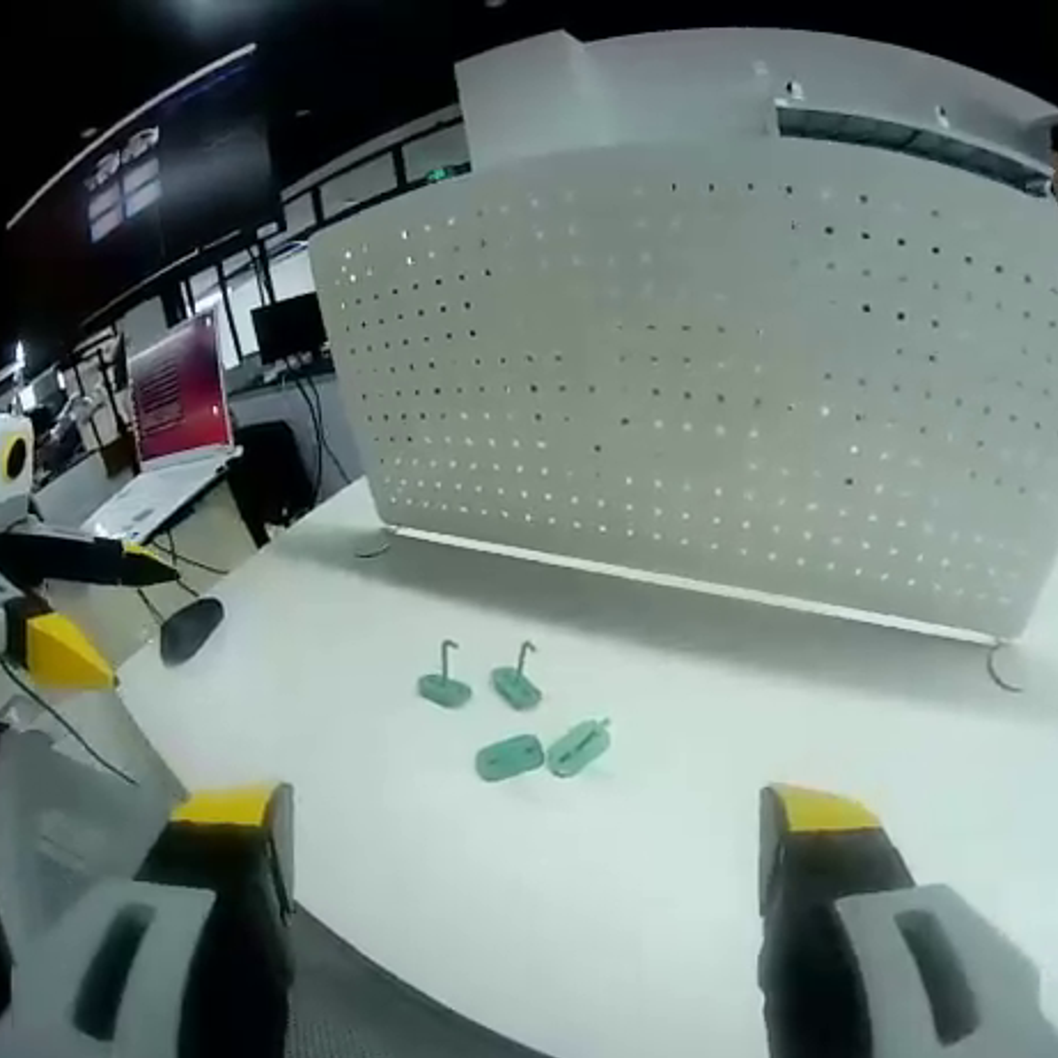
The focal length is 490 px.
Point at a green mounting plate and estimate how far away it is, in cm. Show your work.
Pixel: (517, 756)
Opposite edges: (475, 769), (541, 747)
Apparent size = √((541 − 475)² + (769 − 747)²) = 70 px
Actual size ≈ 4.6 cm
Distance from the camera = focal length × actual size ÷ apparent size = 490 × 4.6 ÷ 70 = 32.2 cm
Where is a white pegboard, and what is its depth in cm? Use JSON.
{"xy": [797, 368], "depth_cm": 27.4}
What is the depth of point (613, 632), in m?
0.397
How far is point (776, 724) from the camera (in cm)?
29.2
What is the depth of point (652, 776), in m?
0.281
